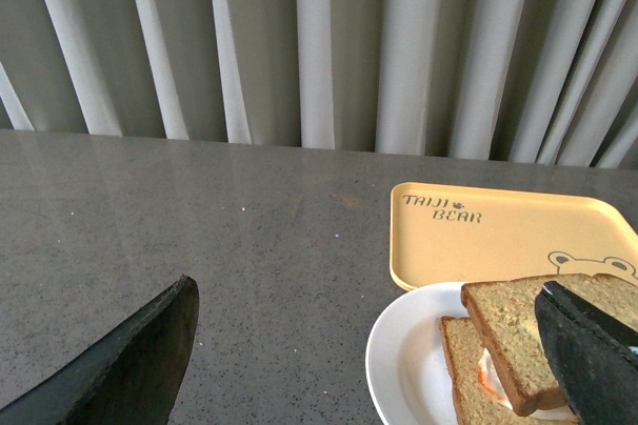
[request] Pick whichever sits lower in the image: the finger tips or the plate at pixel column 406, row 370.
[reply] The plate at pixel column 406, row 370
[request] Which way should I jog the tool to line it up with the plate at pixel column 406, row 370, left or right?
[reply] Right
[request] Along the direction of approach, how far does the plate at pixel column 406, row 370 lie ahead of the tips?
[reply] 15.2 centimetres
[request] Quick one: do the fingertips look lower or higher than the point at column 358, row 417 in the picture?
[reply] Higher
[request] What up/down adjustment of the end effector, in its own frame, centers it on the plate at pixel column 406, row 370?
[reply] Down by 22.2 centimetres
